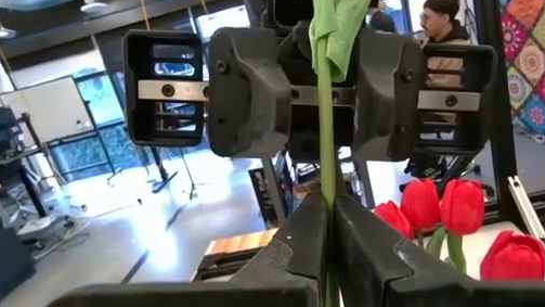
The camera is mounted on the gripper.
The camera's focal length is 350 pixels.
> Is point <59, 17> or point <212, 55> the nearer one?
Point <212, 55>
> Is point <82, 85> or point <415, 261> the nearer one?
Point <415, 261>
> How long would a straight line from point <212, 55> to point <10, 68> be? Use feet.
18.4 ft
